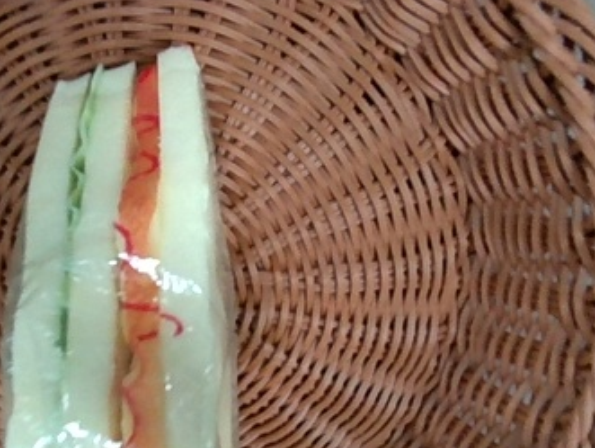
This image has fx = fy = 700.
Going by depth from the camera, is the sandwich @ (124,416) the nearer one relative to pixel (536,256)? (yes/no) Yes.
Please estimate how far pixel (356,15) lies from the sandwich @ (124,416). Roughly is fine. 14 centimetres
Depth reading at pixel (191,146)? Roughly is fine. 19 centimetres or so.
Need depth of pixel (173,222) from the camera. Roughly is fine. Roughly 18 centimetres from the viewpoint.
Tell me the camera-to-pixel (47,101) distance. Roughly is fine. About 22 centimetres from the camera.
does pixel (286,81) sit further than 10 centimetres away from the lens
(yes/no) Yes.
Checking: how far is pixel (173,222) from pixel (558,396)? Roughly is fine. About 13 centimetres apart.
